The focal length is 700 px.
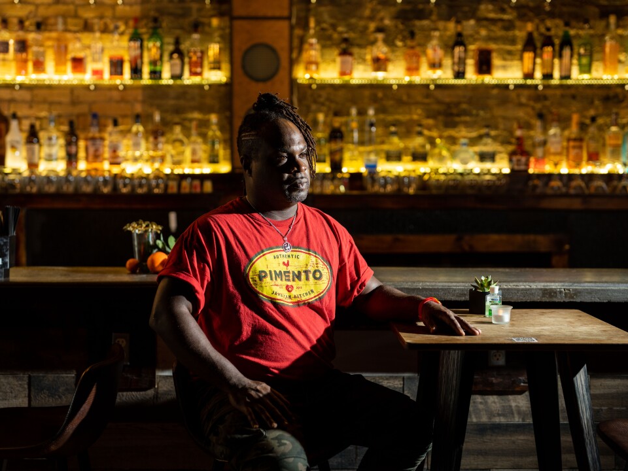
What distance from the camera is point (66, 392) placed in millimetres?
2369

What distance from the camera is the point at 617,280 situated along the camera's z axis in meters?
2.28

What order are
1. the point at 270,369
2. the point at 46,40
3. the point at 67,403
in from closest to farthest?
1. the point at 270,369
2. the point at 67,403
3. the point at 46,40

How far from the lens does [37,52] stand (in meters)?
4.55

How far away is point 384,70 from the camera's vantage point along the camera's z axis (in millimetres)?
4631

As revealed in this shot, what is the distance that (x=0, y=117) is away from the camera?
15.2 feet

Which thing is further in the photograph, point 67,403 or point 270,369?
point 67,403

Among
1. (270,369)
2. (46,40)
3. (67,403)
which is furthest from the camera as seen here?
(46,40)

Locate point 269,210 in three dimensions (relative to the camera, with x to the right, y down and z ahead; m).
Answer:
(-0.12, -0.07, 1.84)

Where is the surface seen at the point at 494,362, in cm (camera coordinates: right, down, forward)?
(62, 44, 242)

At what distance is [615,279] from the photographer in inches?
91.1

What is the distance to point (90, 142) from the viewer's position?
180 inches

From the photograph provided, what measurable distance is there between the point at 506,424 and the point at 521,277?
525 millimetres

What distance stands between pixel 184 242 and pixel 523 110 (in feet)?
12.0

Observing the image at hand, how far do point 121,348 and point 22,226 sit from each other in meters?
2.17

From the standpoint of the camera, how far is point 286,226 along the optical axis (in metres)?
1.83

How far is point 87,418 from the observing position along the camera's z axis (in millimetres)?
1664

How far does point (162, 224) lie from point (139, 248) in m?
1.33

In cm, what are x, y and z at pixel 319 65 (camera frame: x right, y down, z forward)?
(4, -114, 471)

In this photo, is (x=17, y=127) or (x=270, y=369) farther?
(x=17, y=127)

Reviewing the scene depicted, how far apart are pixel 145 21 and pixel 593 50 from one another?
9.90 feet

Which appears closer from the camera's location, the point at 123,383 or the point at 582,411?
the point at 582,411

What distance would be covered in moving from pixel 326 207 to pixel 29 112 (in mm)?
2149
